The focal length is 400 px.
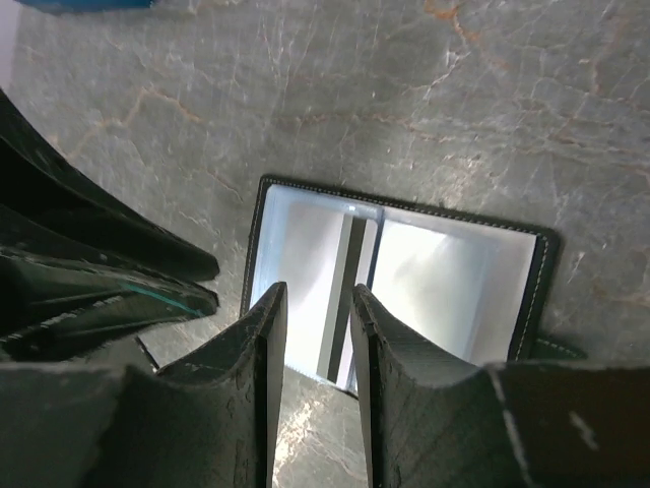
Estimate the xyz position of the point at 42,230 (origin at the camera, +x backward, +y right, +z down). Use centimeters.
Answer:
(-14.0, -10.0, -0.5)

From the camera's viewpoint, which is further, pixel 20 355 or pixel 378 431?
pixel 20 355

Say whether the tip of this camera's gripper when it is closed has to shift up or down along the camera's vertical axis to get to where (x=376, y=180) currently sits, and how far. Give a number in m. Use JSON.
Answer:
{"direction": "up", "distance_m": 0.050}

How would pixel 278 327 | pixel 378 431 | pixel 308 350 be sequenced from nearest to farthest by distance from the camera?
pixel 378 431, pixel 278 327, pixel 308 350

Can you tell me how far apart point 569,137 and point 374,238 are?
88mm

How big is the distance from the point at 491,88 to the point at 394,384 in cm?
14.4

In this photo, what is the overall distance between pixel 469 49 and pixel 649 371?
0.547ft

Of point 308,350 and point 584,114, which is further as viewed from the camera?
point 308,350

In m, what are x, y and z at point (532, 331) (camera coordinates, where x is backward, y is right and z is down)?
(-0.157, 0.083, 0.034)

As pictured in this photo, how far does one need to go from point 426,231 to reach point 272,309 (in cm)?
8.7

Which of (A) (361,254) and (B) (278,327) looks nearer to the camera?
(B) (278,327)

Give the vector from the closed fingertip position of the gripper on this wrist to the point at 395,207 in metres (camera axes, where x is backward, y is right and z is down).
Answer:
(-0.034, 0.035, -0.035)

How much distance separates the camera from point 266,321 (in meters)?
0.105

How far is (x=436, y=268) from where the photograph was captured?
172 millimetres

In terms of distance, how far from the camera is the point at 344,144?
0.205 metres

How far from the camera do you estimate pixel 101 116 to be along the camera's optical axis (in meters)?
0.347

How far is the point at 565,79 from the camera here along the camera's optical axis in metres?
0.148

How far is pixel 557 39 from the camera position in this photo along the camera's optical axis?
0.149m

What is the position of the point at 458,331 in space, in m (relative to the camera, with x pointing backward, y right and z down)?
(-0.168, 0.057, 0.037)

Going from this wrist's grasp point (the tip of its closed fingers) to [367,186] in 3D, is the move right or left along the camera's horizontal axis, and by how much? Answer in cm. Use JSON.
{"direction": "right", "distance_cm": 2.4}

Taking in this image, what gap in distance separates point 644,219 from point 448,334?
0.082 metres

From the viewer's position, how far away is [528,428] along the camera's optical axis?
0.102 ft

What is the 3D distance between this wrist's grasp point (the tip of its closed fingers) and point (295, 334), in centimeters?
7.8

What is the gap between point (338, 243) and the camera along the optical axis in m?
0.200

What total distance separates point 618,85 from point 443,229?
79mm

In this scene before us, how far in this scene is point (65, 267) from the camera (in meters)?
0.140

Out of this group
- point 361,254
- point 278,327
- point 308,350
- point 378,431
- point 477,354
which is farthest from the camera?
point 308,350
